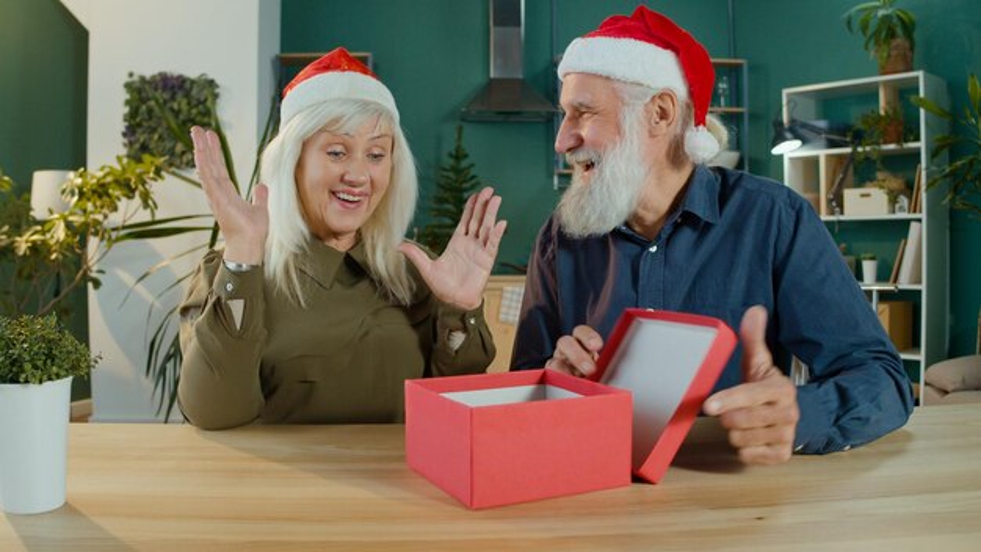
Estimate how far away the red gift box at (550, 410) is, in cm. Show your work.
Edges: (403, 398), (736, 346)
Real size ≈ 38.2 cm
Size in the image = √((736 - 403)² + (398 - 346)²) = 337 px
Focal length ≈ 800 px
Depth = focal length · real size / size in the image = 800 · 38.2 / 337 = 90.7 cm
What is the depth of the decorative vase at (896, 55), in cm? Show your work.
Edges: (896, 37), (896, 74)
Real size ≈ 22.4 cm
Size in the image = 74 - 37 = 37 px
Depth = focal length · real size / size in the image = 800 · 22.4 / 37 = 484.3 cm
